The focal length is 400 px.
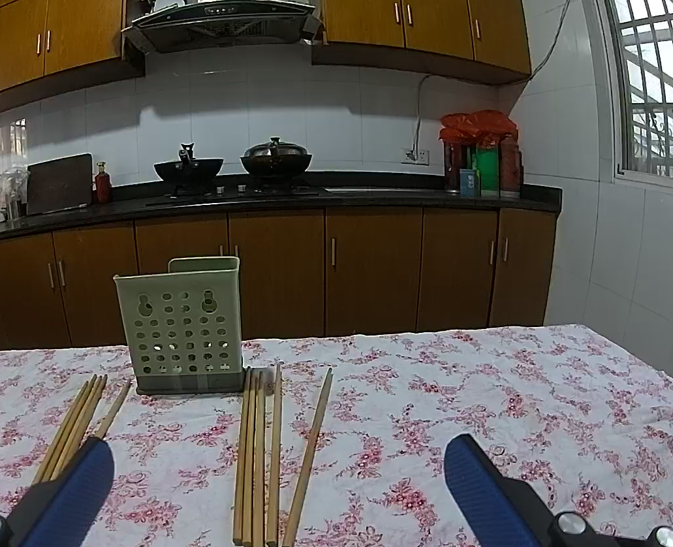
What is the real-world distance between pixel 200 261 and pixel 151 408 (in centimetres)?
17.8

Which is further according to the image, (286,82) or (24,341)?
(286,82)

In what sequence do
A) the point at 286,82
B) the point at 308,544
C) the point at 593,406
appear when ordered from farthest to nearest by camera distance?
the point at 286,82 > the point at 593,406 > the point at 308,544

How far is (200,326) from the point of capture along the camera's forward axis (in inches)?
16.13

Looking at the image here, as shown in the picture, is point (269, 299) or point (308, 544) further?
point (269, 299)

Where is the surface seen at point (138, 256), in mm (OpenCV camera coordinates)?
(-796, -86, 1492)

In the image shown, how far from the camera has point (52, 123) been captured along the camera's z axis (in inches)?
69.17

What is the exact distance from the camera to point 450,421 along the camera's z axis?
1.274ft

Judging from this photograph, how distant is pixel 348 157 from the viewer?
214.1 centimetres

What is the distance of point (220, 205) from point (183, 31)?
92.5cm

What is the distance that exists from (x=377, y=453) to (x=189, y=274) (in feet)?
0.836

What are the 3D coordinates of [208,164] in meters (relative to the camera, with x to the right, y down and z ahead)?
(-0.544, -0.491, 1.659)

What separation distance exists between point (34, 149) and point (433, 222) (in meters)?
2.184

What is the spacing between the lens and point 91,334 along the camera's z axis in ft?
4.961

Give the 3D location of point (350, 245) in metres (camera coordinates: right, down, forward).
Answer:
(0.057, -0.115, 1.662)

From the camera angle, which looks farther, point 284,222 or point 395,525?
point 284,222

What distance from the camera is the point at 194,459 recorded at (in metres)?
0.314

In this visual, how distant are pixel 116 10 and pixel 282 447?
199.4 centimetres

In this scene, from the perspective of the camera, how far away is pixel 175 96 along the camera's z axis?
6.190 ft

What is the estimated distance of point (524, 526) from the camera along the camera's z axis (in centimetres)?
6.8

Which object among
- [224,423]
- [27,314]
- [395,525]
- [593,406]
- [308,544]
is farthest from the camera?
[27,314]

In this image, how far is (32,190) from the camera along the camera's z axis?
1.747 metres

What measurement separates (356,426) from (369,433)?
0.066ft
